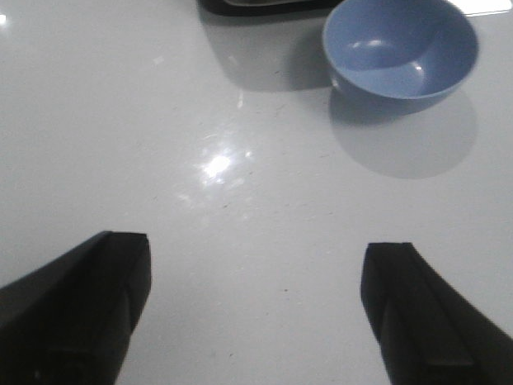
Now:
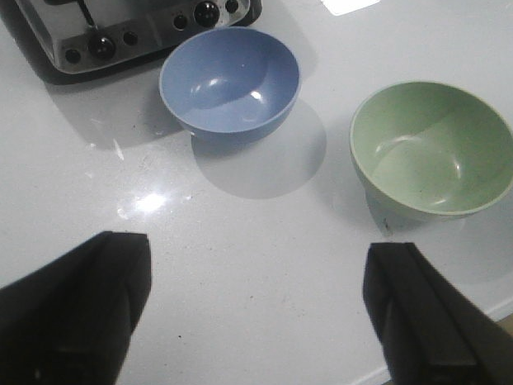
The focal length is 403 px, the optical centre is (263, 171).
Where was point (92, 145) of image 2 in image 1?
[231, 82]
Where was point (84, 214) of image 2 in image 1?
[214, 143]
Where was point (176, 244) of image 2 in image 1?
[297, 198]
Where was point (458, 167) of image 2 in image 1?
out of view
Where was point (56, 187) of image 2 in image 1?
[193, 112]
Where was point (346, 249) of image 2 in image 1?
[480, 255]
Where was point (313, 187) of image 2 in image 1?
[455, 181]
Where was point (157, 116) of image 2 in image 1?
[301, 67]
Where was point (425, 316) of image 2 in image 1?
on the gripper
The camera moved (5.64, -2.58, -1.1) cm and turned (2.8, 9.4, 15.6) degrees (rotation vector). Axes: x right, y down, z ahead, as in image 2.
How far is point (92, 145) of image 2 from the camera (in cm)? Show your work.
Match in image 1: (231, 82)
Lens distortion: small
Corrected for the turn = (231, 82) rotated by (-2.8, -9.4, -15.6) degrees = (143, 121)
Disparity in x = 143 − 92 = 51 px
Pixels from centre = 143 − 263 = -120 px
Depth = (focal length × move right − pixels from centre × move ahead) ÷ disparity = (403 × 5.64 − (-120) × (-1.1)) ÷ 51 = (2272.92 − 132) ÷ 51 = 2140.92 ÷ 51 = 42.0 cm
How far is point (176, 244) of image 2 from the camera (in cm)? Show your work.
Match in image 1: (297, 198)
Lens distortion: small
Corrected for the turn = (297, 198) rotated by (-2.8, -9.4, -15.6) degrees = (240, 216)
Disparity in x = 240 − 176 = 64 px
Pixels from centre = 240 − 263 = -23 px
Depth = (focal length × move right − pixels from centre × move ahead) ÷ disparity = (403 × 5.64 − (-23) × (-1.1)) ÷ 64 = (2272.92 − 25.3) ÷ 64 = 2247.62 ÷ 64 = 35.1 cm
